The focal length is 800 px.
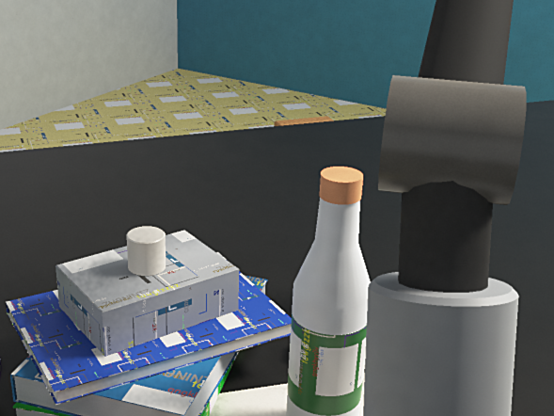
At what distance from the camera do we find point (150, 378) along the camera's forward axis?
0.654m

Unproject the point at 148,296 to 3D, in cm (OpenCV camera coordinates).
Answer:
(-10.7, 7.3, 66.3)

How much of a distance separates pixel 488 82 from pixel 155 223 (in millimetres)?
685

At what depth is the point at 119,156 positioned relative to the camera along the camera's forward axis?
1234 mm

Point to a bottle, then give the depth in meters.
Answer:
[329,324], 0.591 meters

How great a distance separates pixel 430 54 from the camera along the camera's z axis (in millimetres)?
420

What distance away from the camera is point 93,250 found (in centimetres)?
94.9

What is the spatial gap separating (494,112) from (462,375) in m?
0.119

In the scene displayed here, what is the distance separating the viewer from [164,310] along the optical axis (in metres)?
0.677

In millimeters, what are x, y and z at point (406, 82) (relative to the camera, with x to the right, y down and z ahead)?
(60, -58, 379)

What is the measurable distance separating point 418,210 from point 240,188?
2.518 ft

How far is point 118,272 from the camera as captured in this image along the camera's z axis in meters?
0.697

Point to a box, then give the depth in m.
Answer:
[146, 300], 0.661 m

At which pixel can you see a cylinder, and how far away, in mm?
(146, 250), 682 mm

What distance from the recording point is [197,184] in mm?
1144

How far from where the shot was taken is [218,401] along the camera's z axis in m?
0.699
